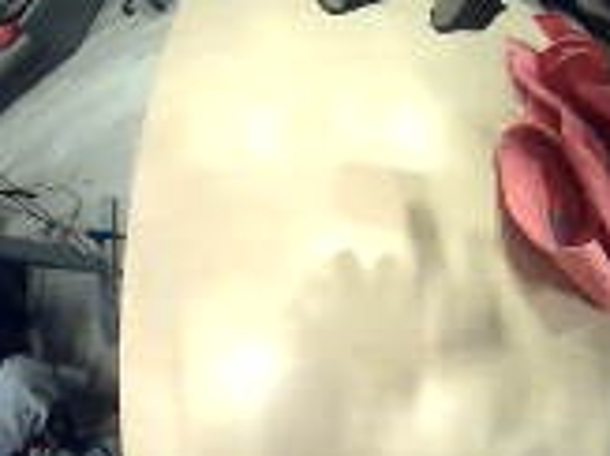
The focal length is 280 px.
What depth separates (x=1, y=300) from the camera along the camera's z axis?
901 millimetres

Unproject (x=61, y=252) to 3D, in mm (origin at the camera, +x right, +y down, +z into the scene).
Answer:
(-812, 8, 755)

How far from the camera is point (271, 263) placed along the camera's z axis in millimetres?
205

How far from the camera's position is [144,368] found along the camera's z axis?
189mm

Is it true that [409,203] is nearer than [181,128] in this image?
Yes

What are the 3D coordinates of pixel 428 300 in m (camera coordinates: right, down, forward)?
(0.085, 0.044, 0.185)

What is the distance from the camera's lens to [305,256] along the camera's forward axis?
20.4 cm

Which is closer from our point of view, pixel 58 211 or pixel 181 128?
pixel 181 128

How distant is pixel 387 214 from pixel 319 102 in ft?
0.367

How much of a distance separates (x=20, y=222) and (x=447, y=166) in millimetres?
2233

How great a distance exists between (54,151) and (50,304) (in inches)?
42.41

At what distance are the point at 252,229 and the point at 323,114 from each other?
11.4 cm

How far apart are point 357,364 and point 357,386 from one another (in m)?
0.016

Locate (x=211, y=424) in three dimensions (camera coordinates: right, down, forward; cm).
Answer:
(-6.9, 14.7, 16.8)

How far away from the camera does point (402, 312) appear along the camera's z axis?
0.604 ft

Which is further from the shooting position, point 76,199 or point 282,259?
point 76,199

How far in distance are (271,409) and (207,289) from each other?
10.5 centimetres

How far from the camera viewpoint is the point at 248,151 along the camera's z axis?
0.240 m

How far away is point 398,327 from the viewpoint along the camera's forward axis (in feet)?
0.593

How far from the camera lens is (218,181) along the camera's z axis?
0.234 meters

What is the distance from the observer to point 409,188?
0.697ft

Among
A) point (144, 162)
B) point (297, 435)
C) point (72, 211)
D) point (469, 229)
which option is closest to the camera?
point (297, 435)

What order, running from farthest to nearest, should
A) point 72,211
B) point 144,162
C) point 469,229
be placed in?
point 72,211 → point 144,162 → point 469,229
